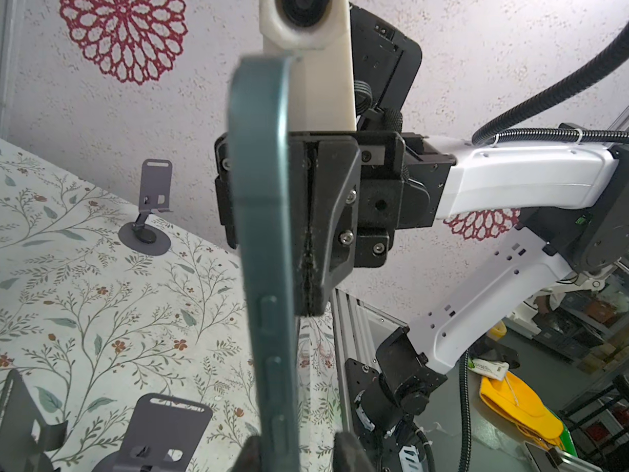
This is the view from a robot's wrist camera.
Input: Checking: how far is point (x=90, y=412) from my camera right now?
a. 1.6 in b. 13.2 in c. 6.5 in d. 3.2 in
Output: b
Input: How far off is point (x=84, y=252) from whoever took this picture?
a. 19.4 in b. 9.6 in
Output: a
Input: Is the separation between point (x=320, y=246) and the camera under 7.1 in?
a. No b. Yes
Output: b
Input: In terms of distance from the camera, does point (x=410, y=402) exceed point (x=200, y=254)?
a. Yes b. No
Output: b
Input: please estimate depth for point (x=432, y=198)
a. 3.1 in b. 6.0 in c. 21.8 in d. 11.4 in
Output: d
Input: Point (x=90, y=412) and point (x=84, y=252): distance?
a. 14.0 in b. 20.7 in c. 9.5 in
Output: c
Input: What's the range from the camera to point (x=554, y=33)?
a. 9.9 in b. 15.4 in c. 23.9 in
Output: c
